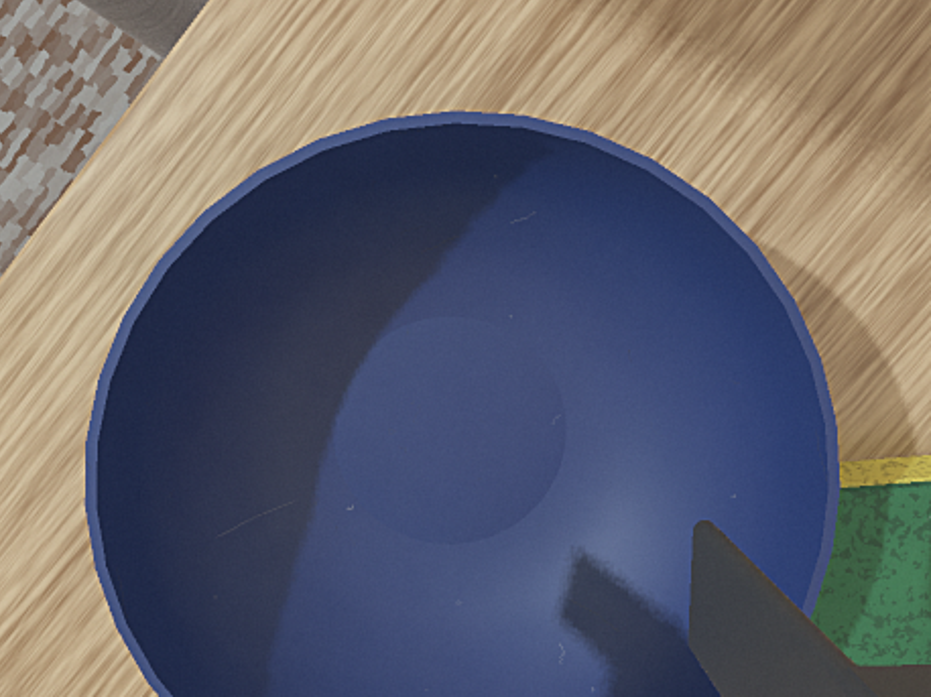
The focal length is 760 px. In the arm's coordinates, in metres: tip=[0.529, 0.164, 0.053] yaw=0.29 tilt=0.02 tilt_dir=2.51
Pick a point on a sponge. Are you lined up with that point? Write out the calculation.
Sponge: pixel (881, 563)
Spot straight below the gripper: (377, 390)
Gap right in the picture ≈ 0.158 m
Gap up in the picture ≈ -0.048 m
Picture right, in the arm's axes = (cos(yaw), sin(yaw)) = (cos(0.29), sin(0.29)) = (0.958, 0.286)
Picture up, in the arm's axes = (-sin(yaw), cos(yaw)) = (-0.286, 0.958)
Move = gap right · picture right + gap up · picture up = 0.158 · (0.958, 0.286) + (-0.048) · (-0.286, 0.958) = (0.165, -0.001) m
Goal = tip + move = (0.529, 0.164) + (0.165, -0.001) = (0.694, 0.163) m
Length of the move = √(0.165² + (-0.001)²) = 0.165 m
Lined up (within 0.02 m)? 0.165 ≥ 0.02, so no
